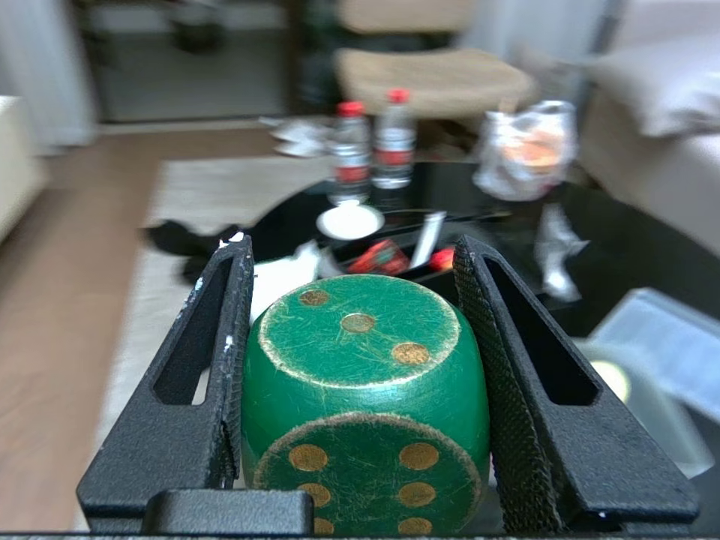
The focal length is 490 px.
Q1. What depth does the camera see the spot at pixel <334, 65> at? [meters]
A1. Somewhere near 2.310 m.

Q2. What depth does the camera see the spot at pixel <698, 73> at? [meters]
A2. Somewhere near 1.332 m.

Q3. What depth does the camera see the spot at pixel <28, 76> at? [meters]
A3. Somewhere near 1.865 m.

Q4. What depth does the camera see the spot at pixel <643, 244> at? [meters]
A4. Somewhere near 0.982 m.

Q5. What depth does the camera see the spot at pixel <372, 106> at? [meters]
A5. Somewhere near 1.638 m.

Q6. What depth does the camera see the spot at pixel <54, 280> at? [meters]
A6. Somewhere near 1.429 m.

